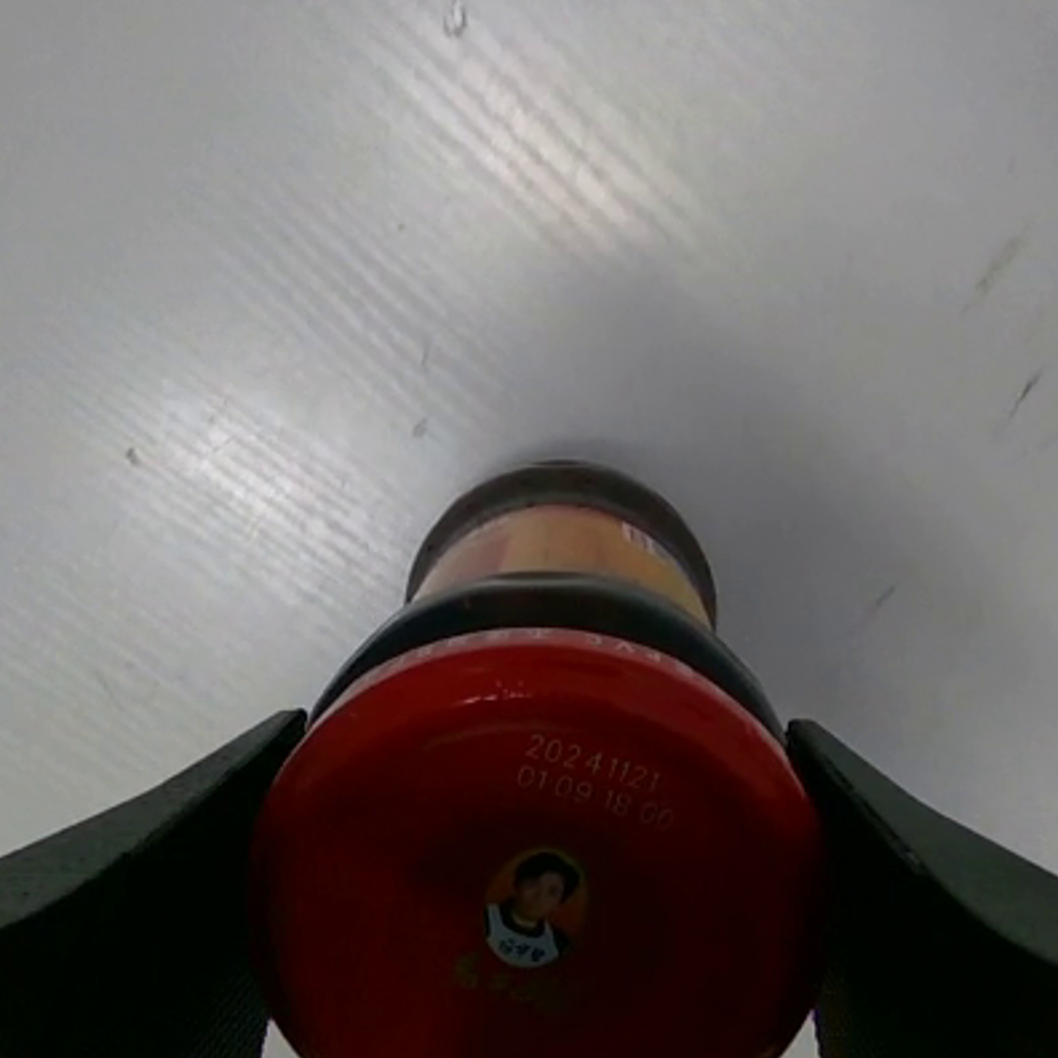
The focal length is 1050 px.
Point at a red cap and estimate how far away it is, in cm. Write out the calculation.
Pixel: (541, 850)
Edge pixels: (252, 896), (821, 896)
Size in the image = 821 - 252 = 569 px
Actual size ≈ 6.0 cm
Depth = focal length × actual size / size in the image = 1050 × 6.0 / 569 = 11.1 cm
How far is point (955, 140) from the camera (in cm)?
21.2
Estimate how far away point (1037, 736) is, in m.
0.250
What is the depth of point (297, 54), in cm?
20.8
